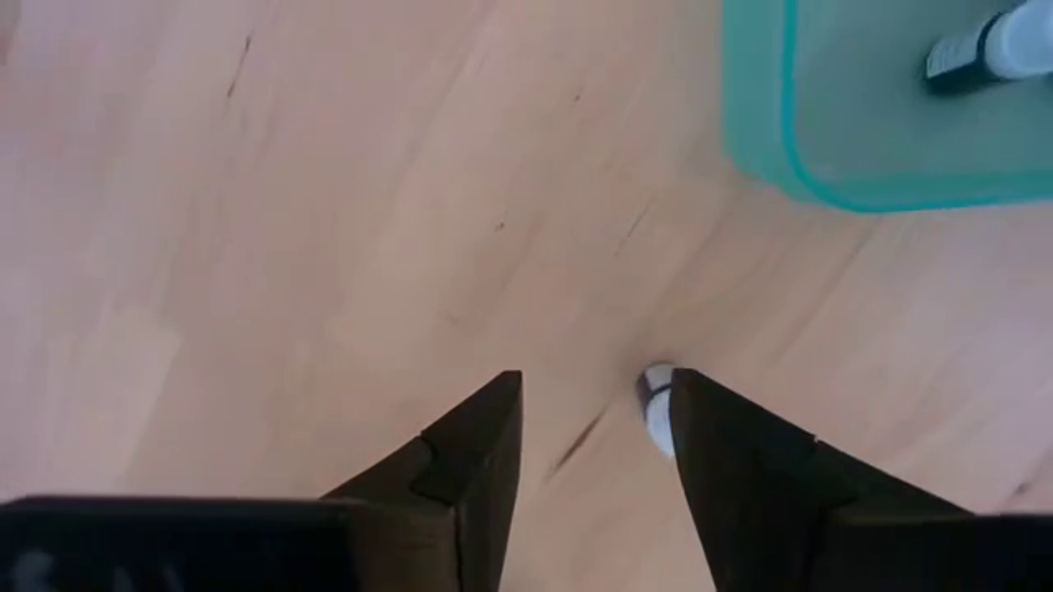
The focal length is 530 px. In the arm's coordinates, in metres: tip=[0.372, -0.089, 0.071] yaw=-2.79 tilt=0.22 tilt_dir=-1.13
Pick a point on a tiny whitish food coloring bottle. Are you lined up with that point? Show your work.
Tiny whitish food coloring bottle: pixel (989, 56)
Spot straight below the gripper: (566, 331)
Gap right in the image ≈ 0.105 m
Gap up in the image ≈ 0.078 m
Image right, in the arm's axes = (cos(yaw), sin(yaw)) = (cos(-2.79), sin(-2.79)) = (-0.939, -0.344)
Image up, in the arm's axes = (-sin(yaw), cos(yaw)) = (0.344, -0.939)
Move = gap right × image right + gap up × image up = 0.105 × (-0.939, -0.344) + 0.078 × (0.344, -0.939) = (-0.072, -0.109) m
New position = tip + move = (0.372, -0.089) + (-0.072, -0.109) = (0.300, -0.198) m
Distance to move = √((-0.072)² + (-0.109)²) = 0.131 m
Lined up (within 0.02 m)? 0.131 ≥ 0.02, so no
